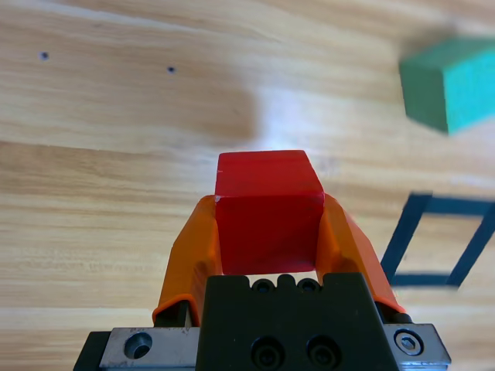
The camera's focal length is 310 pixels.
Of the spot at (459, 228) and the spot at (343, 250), the spot at (459, 228) is lower.
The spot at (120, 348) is 14.1 centimeters above the table.
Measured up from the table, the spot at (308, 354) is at 15.4 centimeters.
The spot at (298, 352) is 15.4 centimeters above the table.
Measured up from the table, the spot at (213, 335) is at 14.8 centimeters.
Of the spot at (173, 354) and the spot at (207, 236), the spot at (173, 354) is higher.
